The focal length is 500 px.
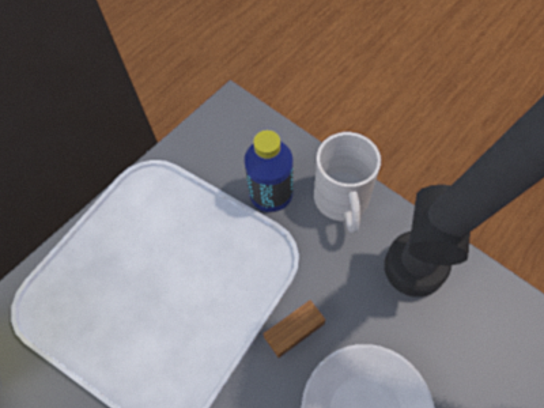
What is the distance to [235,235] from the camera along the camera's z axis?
2.137 feet

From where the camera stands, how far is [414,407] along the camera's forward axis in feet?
1.774

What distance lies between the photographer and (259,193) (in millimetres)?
628

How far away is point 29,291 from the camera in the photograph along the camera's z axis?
62.9 centimetres

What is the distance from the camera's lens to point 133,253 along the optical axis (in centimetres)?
64.6

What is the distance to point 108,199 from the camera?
683mm

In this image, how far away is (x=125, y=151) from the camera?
126.8cm

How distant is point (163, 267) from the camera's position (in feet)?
2.086

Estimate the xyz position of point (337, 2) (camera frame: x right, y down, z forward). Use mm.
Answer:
(248, -759, 1884)

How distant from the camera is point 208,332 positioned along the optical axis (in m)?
0.596
